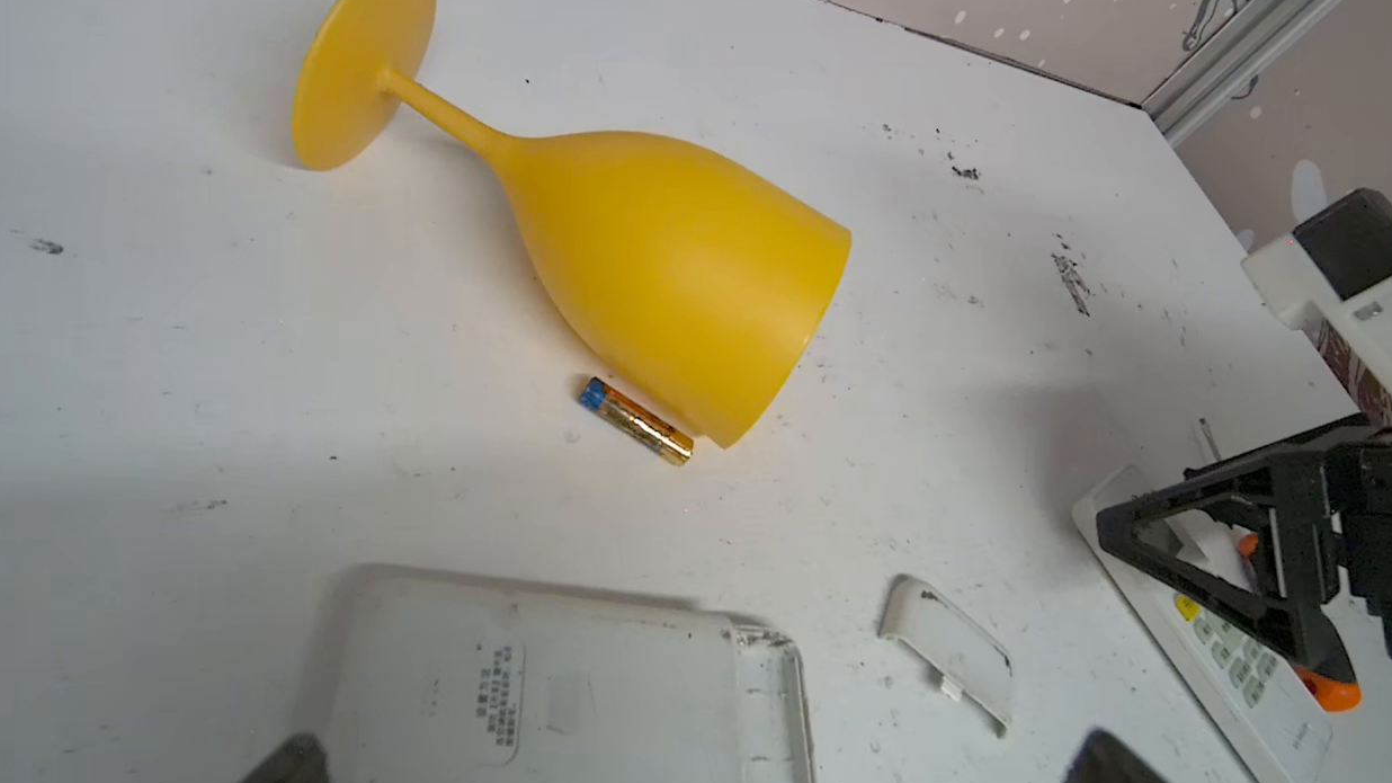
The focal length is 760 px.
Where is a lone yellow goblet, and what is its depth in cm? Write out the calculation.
Pixel: (649, 257)
Endpoints: (313, 40), (802, 355)
Span in pixels = sqrt((802 - 313)^2 + (355 - 40)^2) = 582 px
Physical span ≈ 17.0 cm
Depth = focal length * physical span / span in pixels = 760 * 17.0 / 582 = 22.2 cm
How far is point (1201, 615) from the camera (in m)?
0.329
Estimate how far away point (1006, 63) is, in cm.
69.3
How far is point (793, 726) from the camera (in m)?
0.231
